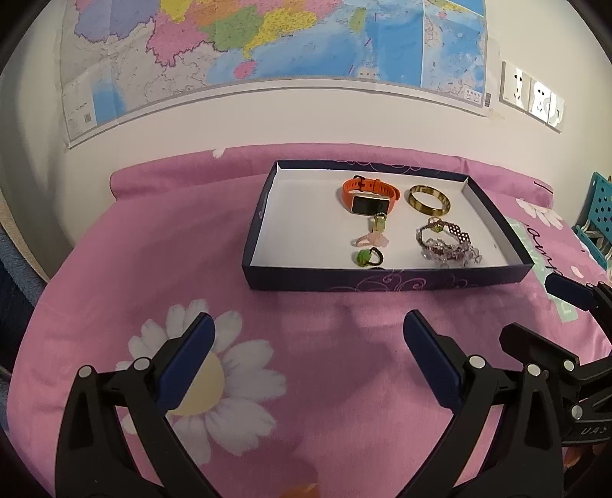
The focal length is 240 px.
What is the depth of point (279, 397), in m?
0.128
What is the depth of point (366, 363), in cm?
14.5
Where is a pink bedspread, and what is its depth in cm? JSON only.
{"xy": [311, 388], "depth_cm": 13.3}
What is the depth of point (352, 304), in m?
0.183
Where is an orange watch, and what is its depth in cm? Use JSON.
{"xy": [379, 204], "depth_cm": 24.9}
